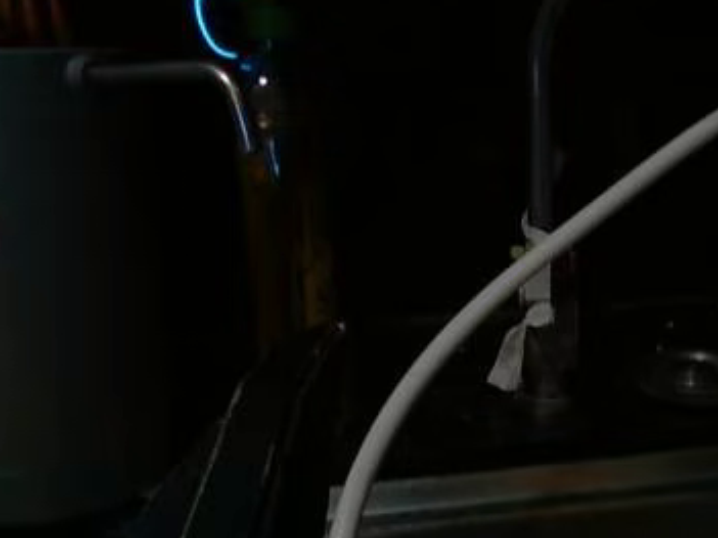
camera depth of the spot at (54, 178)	0.418 meters.
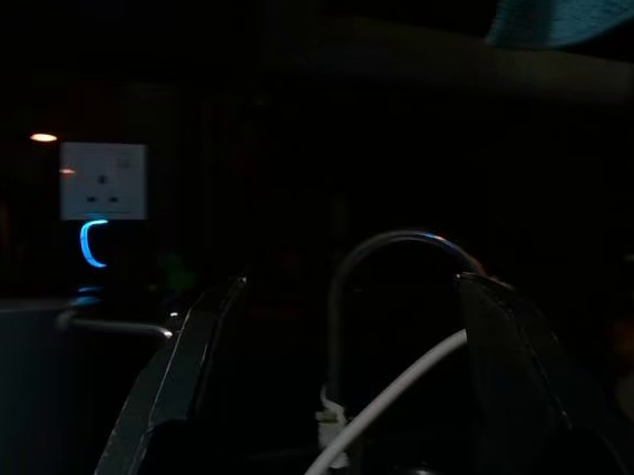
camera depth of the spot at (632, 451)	0.061 meters.
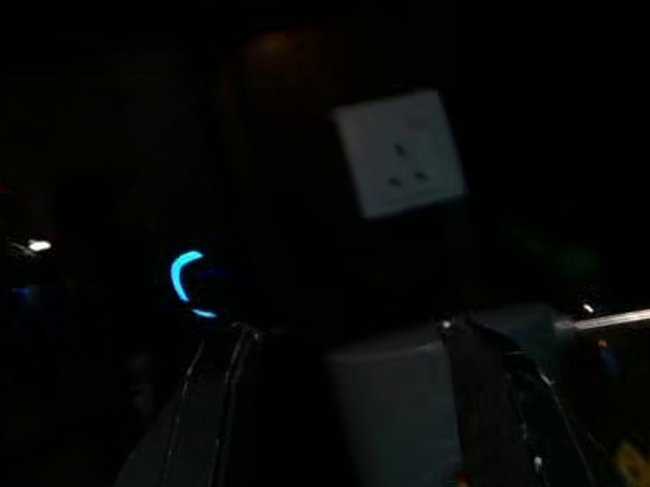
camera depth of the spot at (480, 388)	0.092 meters.
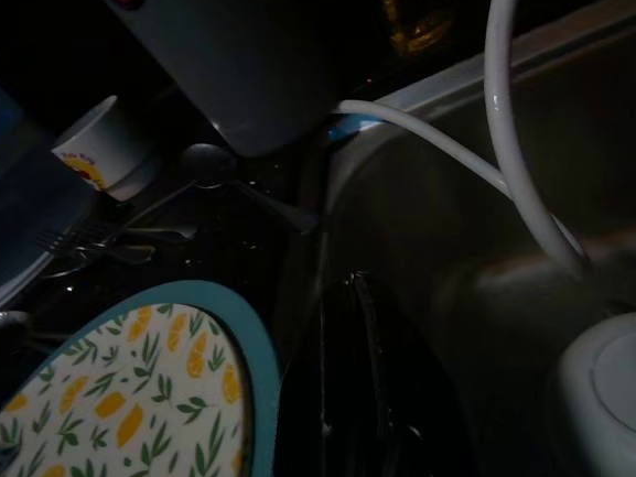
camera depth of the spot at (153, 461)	0.179 meters.
